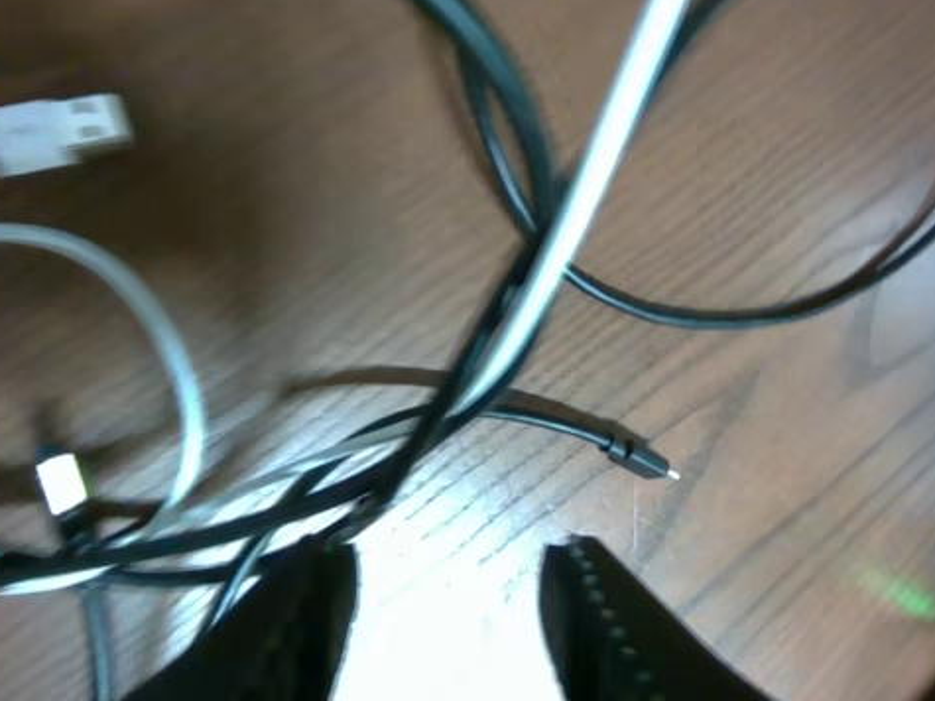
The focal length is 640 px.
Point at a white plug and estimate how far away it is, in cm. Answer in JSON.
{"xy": [40, 132], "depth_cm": 13.9}
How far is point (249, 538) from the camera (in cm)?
16.6
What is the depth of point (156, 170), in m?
0.149
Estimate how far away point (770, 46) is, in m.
0.213
